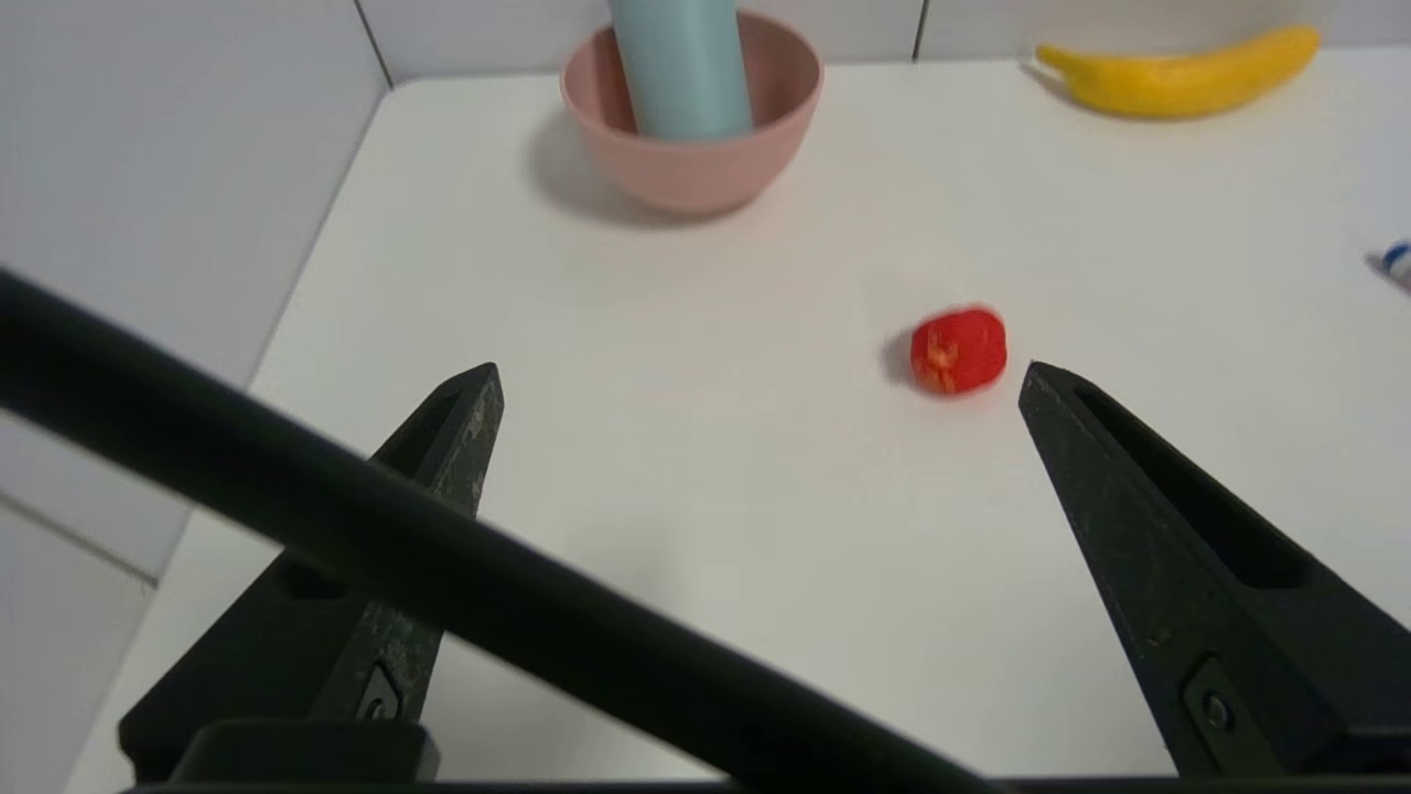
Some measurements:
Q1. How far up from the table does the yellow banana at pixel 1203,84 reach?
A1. 3.3cm

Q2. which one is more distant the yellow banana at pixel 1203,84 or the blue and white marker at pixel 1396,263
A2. the yellow banana

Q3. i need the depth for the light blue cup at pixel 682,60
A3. 40.0cm

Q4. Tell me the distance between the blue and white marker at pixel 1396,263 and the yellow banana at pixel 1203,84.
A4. 15.7cm

